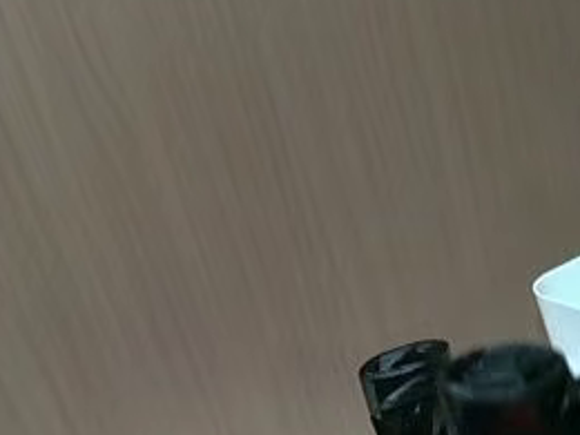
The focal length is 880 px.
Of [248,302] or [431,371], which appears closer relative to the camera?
[431,371]

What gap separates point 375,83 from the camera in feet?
2.03

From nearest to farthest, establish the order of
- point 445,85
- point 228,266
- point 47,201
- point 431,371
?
point 431,371 → point 47,201 → point 228,266 → point 445,85

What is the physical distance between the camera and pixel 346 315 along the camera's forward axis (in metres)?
0.63

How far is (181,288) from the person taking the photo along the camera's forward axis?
571mm

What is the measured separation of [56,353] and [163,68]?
0.617ft

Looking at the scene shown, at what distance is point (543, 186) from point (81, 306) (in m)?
0.37

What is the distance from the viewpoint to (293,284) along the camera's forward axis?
60.7 cm

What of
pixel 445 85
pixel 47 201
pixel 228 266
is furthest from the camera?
pixel 445 85

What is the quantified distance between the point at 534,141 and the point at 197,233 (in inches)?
11.08

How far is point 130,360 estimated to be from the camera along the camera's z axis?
0.56 m

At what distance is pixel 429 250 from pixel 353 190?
0.08 metres

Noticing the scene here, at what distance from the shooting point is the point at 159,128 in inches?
21.87

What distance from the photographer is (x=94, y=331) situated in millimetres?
548

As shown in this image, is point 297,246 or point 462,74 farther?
point 462,74

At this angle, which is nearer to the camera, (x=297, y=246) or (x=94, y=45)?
(x=94, y=45)

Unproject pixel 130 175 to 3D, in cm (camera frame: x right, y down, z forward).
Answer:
(-9.8, -2.5, 55.0)

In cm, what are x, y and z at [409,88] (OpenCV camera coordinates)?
(8.4, -9.0, 63.2)

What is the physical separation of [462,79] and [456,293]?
0.16m

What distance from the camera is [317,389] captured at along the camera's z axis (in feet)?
2.04

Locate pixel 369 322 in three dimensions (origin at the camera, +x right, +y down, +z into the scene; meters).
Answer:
(0.058, 0.077, 0.636)

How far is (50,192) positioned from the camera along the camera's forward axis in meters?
0.53

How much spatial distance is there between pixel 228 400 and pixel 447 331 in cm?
18.2
